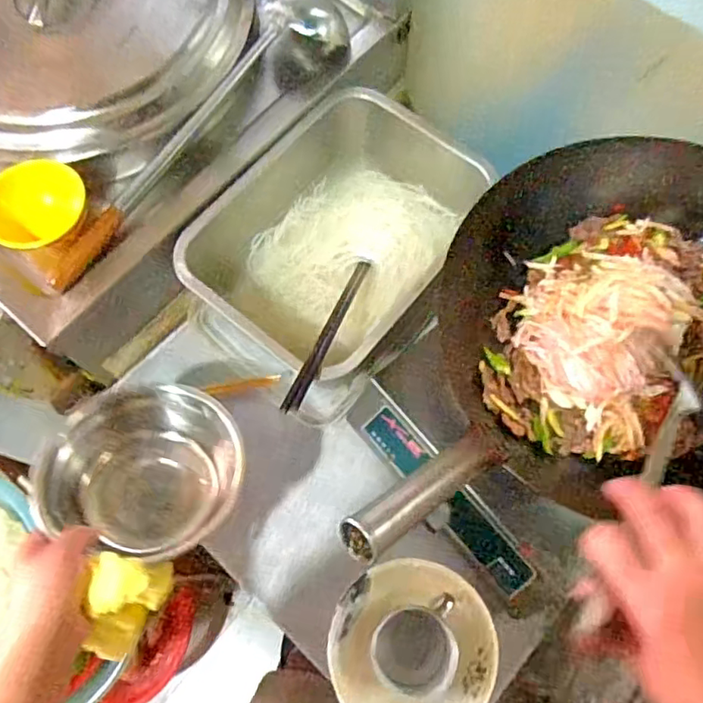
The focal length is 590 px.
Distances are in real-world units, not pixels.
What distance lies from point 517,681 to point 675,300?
44.9 cm

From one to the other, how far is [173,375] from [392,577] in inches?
15.47

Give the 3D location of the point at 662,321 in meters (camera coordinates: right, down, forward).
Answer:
(0.307, -0.030, 0.581)

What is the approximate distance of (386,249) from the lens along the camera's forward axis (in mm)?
787

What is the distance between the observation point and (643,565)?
0.351 m

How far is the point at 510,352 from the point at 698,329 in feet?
0.643

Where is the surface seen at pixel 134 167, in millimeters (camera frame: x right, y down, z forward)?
(-261, -221, 709)

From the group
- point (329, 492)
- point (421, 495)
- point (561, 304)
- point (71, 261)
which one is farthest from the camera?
point (329, 492)

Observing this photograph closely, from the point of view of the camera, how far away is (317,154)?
810 millimetres

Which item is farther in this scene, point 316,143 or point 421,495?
point 316,143

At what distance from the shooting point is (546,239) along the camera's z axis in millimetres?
634

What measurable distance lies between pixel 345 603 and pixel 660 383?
0.401m

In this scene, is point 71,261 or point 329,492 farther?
point 329,492

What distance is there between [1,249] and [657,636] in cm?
70.7

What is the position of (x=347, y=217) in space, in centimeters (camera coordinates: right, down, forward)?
(-0.6, -18.3, 80.2)

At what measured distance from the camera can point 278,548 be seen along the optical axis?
0.718 meters

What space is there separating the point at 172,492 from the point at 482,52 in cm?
67.7

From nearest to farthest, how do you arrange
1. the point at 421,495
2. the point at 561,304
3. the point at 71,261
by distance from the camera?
the point at 421,495, the point at 561,304, the point at 71,261

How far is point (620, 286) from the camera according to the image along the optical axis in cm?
58.6

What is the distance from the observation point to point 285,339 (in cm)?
77.8

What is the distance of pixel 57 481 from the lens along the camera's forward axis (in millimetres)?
583

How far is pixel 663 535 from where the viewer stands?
0.356 m
